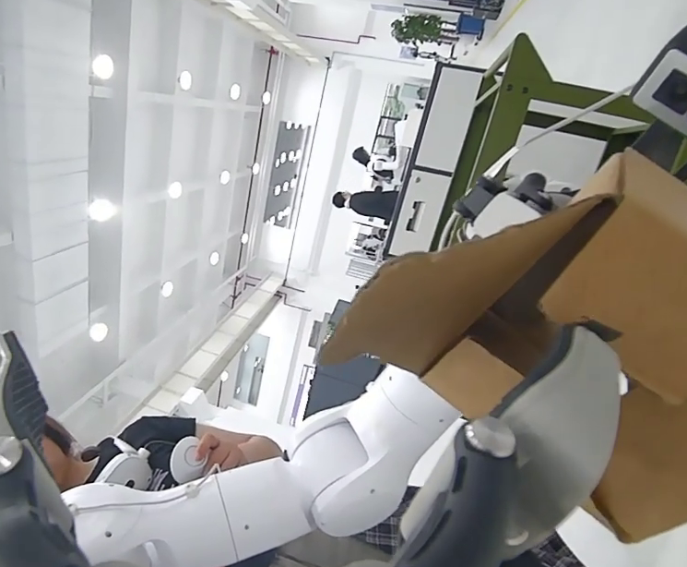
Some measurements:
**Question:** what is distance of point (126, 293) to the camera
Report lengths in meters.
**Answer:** approximately 4.978 m

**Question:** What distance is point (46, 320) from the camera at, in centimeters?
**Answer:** approximately 406.6 cm

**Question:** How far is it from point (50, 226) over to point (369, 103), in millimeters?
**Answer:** approximately 4360 mm

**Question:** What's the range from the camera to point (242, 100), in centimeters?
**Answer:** approximately 636.8 cm

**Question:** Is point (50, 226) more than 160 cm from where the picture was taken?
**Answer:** yep

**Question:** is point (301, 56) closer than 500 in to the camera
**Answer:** yep

